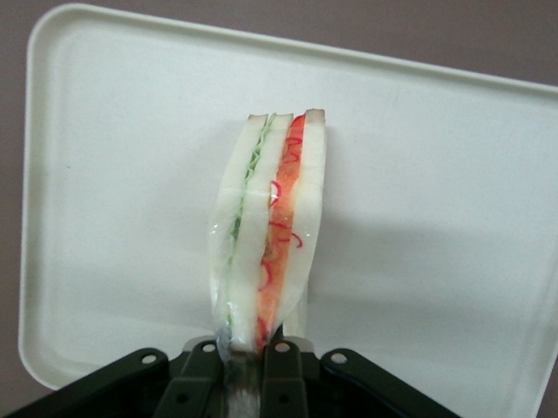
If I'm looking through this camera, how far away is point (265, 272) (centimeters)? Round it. 13 cm.
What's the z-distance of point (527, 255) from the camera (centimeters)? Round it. 23 cm.
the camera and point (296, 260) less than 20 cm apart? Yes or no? Yes.
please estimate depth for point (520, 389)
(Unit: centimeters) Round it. 25 cm.
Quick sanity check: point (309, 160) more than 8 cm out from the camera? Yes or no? Yes.
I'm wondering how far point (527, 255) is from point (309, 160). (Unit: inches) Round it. 7 in.
